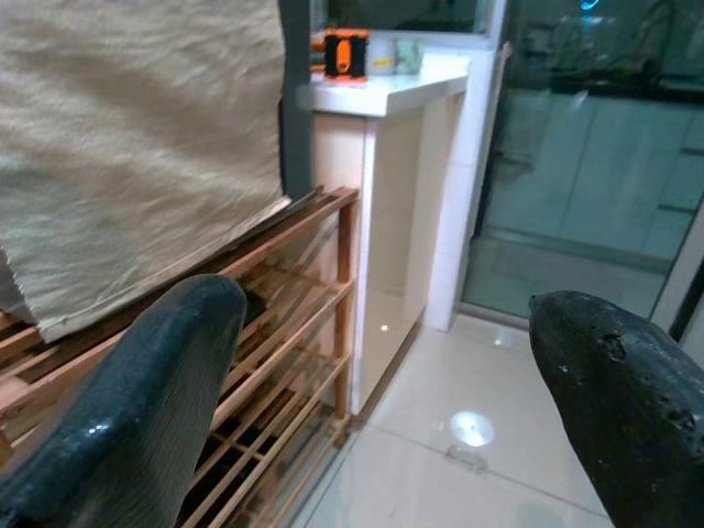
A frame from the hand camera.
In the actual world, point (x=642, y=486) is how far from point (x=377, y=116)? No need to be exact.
approx. 0.68 metres
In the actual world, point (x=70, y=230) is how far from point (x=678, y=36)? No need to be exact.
approx. 1.25 metres
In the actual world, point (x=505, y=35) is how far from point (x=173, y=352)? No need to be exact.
approx. 1.21 metres
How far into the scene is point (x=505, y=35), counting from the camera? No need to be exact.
approx. 1.07 metres
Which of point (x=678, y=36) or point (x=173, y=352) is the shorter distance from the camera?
point (x=173, y=352)
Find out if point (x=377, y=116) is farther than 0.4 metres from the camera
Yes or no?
yes
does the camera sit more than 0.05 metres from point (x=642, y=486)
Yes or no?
yes
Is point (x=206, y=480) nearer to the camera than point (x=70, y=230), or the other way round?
point (x=70, y=230)
